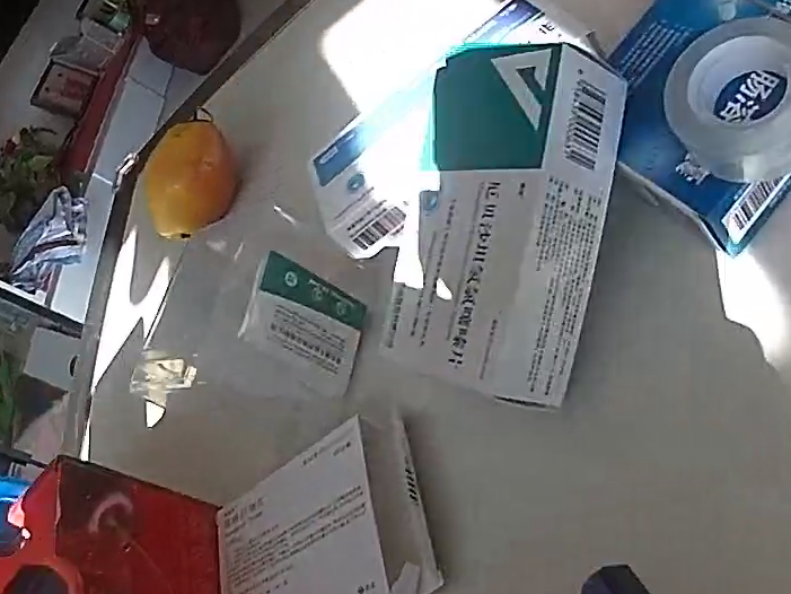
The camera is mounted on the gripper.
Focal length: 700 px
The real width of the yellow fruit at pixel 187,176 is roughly 6 cm.
